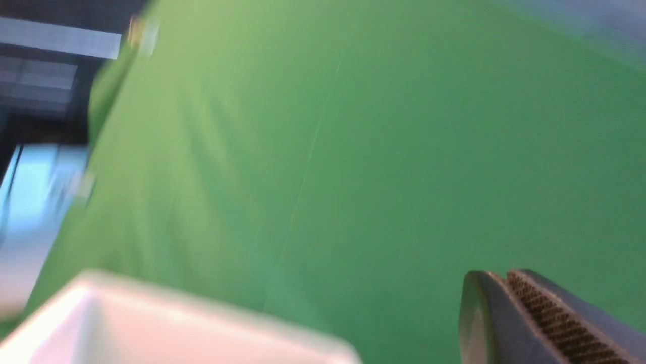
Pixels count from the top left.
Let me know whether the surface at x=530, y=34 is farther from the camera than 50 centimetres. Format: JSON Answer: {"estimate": true}
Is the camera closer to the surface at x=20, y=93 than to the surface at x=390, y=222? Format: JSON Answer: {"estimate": false}
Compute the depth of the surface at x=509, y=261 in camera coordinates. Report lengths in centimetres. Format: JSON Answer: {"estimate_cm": 74.1}
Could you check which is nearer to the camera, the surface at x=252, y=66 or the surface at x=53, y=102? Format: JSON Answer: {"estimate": "surface at x=252, y=66"}
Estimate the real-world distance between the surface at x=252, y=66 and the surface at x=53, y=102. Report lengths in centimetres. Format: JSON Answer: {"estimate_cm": 252.6}
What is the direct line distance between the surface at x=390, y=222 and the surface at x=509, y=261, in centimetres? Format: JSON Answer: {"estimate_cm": 20.8}
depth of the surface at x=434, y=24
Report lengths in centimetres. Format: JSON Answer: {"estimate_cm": 72.8}
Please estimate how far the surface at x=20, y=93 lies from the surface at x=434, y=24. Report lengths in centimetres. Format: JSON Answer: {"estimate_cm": 278.8}
